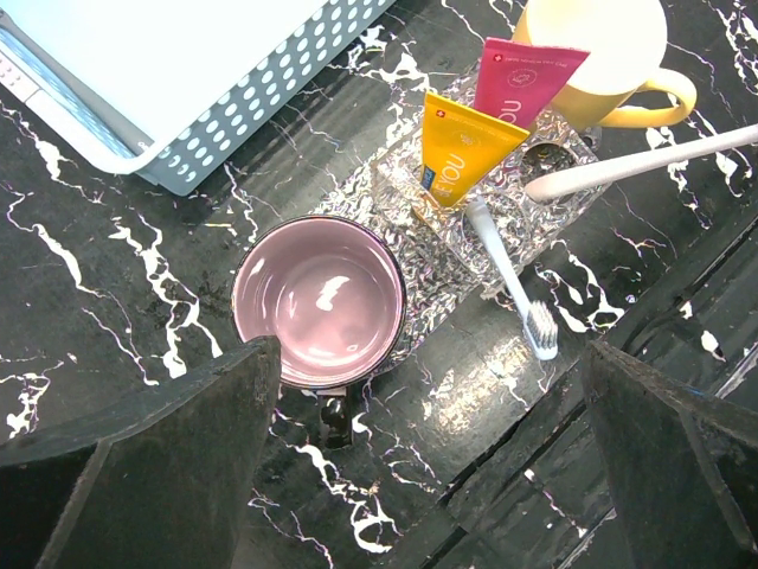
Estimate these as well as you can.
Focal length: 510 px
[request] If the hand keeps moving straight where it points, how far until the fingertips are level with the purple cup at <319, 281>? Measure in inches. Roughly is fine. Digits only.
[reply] 5
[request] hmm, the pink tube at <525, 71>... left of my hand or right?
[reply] right
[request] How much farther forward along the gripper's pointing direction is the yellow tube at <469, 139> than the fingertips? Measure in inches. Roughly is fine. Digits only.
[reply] 5
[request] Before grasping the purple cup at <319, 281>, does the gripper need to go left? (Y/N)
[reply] Y
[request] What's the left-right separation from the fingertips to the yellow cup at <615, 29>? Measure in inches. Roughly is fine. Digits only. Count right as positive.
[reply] +4
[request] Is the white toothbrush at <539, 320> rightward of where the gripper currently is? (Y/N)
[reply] Y
